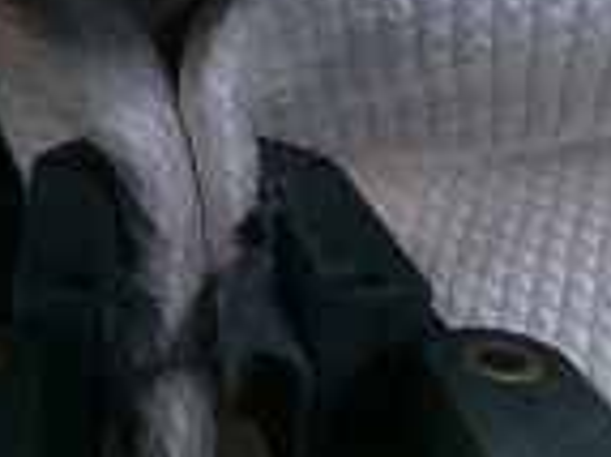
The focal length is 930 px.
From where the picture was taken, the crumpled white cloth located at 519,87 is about 4.2in away.
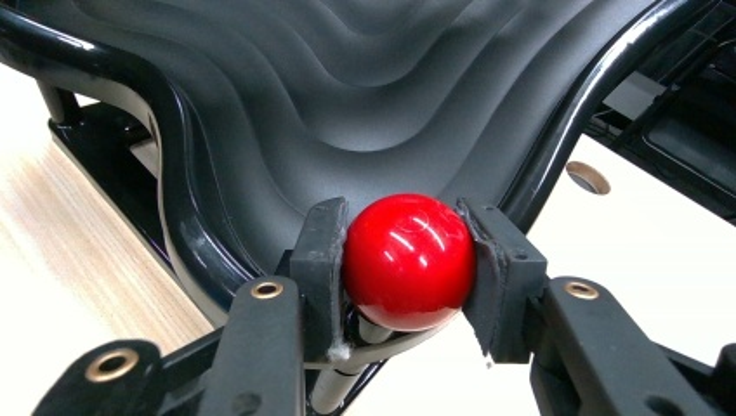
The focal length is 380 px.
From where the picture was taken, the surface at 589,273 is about 11.9in away.
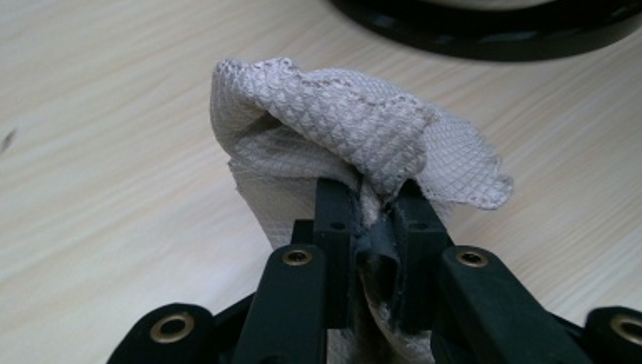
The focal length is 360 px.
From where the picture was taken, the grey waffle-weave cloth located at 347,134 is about 3.6in away.
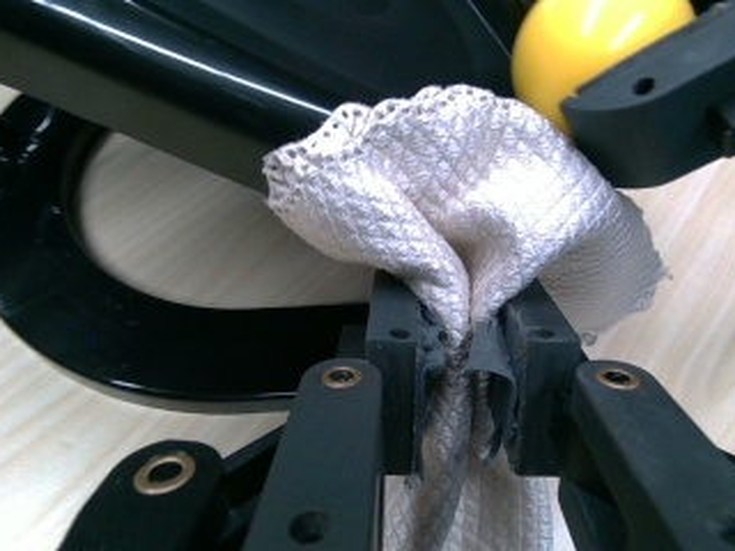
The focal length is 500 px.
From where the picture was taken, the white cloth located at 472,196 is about 3.2in away.
